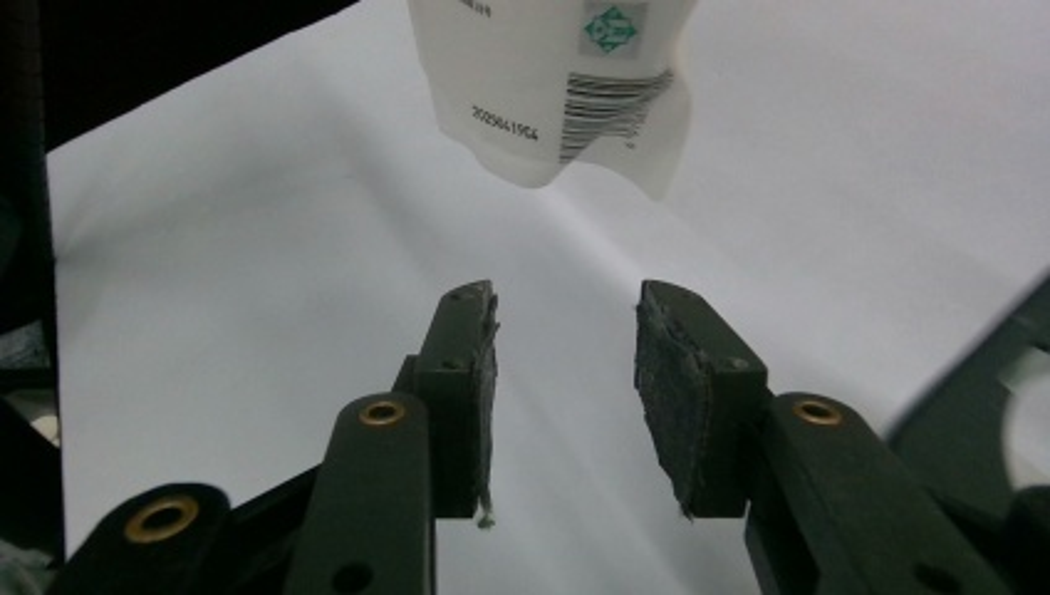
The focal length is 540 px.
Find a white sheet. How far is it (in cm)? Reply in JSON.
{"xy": [246, 249], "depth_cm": 26.4}
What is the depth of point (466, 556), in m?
0.164
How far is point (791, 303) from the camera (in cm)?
19.0
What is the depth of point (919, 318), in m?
0.178
